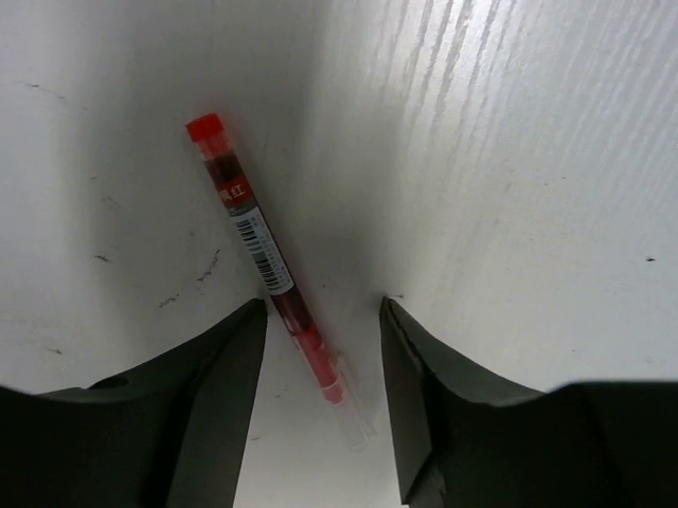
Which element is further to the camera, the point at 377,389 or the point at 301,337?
the point at 377,389

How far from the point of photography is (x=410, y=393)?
0.087 m

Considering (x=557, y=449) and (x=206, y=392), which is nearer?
(x=557, y=449)

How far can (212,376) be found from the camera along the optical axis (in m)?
0.086

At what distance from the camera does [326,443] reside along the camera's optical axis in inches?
7.31

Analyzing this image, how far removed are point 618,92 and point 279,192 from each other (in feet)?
0.328

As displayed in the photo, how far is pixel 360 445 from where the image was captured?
18.6 cm

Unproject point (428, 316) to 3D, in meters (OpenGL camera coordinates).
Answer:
(0.032, -0.021, -0.151)

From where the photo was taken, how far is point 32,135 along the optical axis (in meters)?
0.120

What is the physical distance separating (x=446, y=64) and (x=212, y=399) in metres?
0.101

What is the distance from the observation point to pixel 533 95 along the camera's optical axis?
114 mm

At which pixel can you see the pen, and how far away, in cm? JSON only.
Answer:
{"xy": [261, 249], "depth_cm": 12.9}

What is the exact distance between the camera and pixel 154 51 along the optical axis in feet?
0.356

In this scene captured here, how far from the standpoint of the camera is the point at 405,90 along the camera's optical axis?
0.371ft

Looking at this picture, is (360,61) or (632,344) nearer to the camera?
(360,61)

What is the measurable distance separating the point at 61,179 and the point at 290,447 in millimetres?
140

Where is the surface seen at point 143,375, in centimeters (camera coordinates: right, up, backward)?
(-3.7, -2.2, -7.8)

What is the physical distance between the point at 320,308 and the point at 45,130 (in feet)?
0.330
